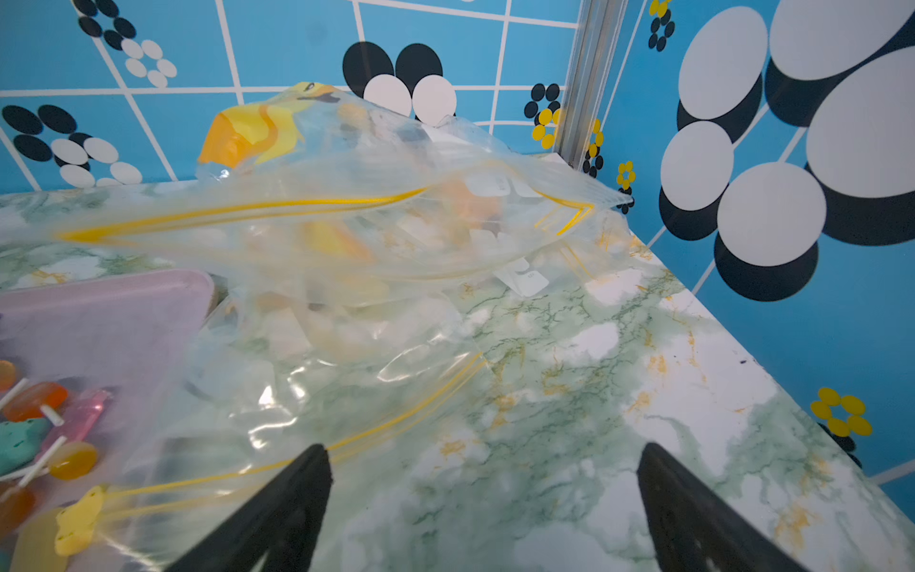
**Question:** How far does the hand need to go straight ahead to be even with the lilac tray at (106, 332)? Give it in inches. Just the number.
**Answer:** 4

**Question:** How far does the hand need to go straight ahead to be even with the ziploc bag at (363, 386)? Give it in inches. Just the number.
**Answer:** 3

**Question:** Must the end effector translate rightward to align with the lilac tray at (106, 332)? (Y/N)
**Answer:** N

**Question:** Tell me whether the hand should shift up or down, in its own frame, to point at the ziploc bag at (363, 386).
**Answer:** down

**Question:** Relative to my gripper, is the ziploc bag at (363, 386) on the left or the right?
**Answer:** left

